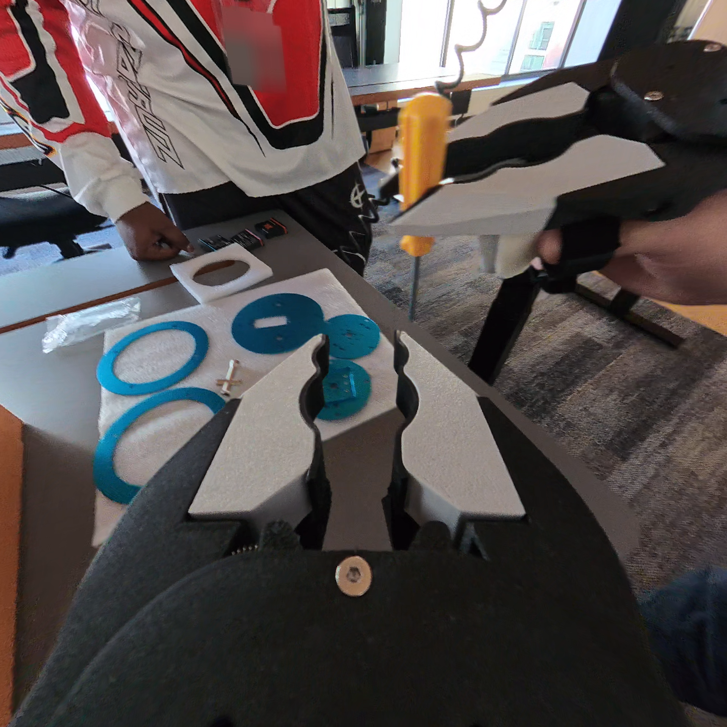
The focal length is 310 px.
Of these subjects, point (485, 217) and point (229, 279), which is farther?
point (229, 279)

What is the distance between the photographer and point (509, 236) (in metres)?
0.14

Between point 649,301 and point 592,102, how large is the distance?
1959 mm

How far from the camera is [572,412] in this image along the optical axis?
44.45 inches

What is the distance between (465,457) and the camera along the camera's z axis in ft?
0.24

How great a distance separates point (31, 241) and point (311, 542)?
173.9 centimetres

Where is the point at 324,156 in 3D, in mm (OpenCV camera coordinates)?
(-75, -398, 585)

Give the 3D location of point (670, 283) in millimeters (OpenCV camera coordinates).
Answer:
(170, -44, 168)

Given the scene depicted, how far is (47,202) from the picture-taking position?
4.101 feet

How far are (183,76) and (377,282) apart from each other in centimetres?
128.7

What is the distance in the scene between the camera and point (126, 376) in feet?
1.12

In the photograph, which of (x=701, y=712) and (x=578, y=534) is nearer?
(x=578, y=534)

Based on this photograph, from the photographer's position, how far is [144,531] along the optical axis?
60mm

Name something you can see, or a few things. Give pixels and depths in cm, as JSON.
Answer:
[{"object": "small silver cross-shaped wrench", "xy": [228, 379], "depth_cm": 32.7}, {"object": "white foam sheet", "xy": [299, 285], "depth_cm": 45.7}, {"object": "raised block", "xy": [344, 389], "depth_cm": 32.4}, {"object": "grey carpet", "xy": [571, 393], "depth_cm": 118.6}, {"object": "grey table", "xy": [58, 275], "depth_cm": 48.8}]

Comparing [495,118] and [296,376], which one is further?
[495,118]

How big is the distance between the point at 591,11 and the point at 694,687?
23.113 feet

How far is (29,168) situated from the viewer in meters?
0.93

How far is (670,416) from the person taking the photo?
44.06 inches
